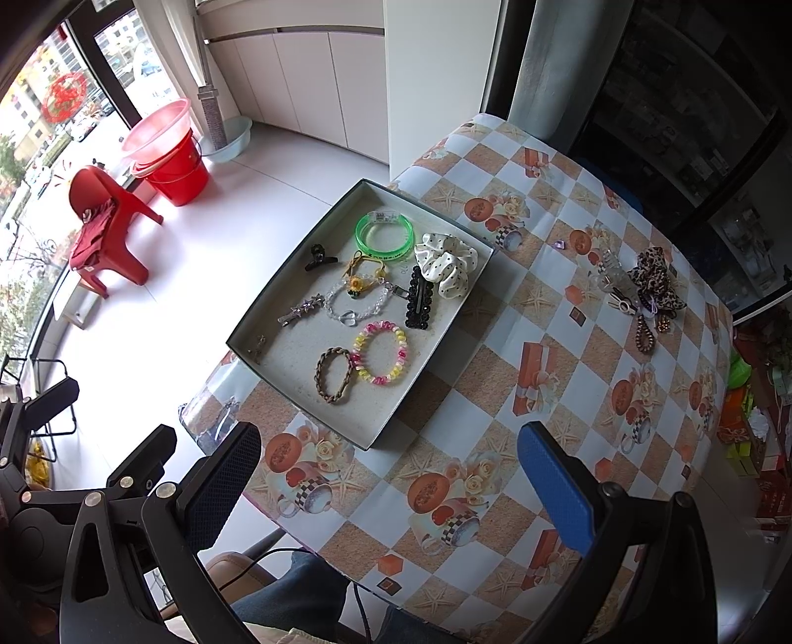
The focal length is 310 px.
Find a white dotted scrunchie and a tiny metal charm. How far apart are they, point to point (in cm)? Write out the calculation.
White dotted scrunchie: at (444, 258), depth ≈ 32.7 cm
Tiny metal charm: at (317, 300), depth ≈ 36.7 cm
Offset across the image ≈ 15.5 cm
Depth offset = 36.7 − 32.7 = 4.0 cm
Total distance = √(offset across the image² + depth offset²) = √(15.5² + 4.0²) = 16.0 cm
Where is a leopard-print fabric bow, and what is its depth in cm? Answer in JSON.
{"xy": [644, 280], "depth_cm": 34.8}
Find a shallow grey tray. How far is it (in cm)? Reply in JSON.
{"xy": [292, 349], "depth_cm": 36.0}
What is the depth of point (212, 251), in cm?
107.1
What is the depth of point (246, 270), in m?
1.041
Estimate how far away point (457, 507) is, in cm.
30.9
